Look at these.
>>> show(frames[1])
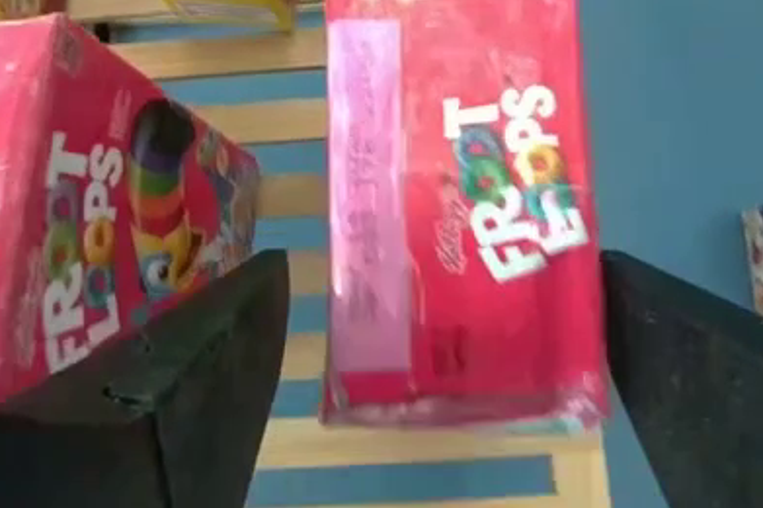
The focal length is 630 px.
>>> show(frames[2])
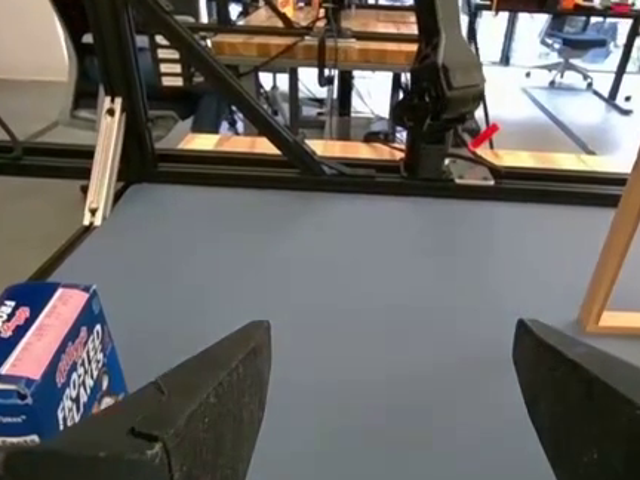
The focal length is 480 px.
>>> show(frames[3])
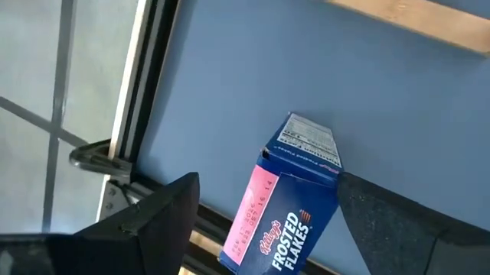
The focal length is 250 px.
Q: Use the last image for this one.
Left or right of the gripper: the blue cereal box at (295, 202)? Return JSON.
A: {"result": "right"}
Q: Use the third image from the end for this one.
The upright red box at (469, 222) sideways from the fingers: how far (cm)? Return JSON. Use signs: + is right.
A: {"right_cm": 0.2}
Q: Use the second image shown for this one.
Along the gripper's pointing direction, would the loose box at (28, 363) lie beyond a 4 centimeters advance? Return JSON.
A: {"result": true}
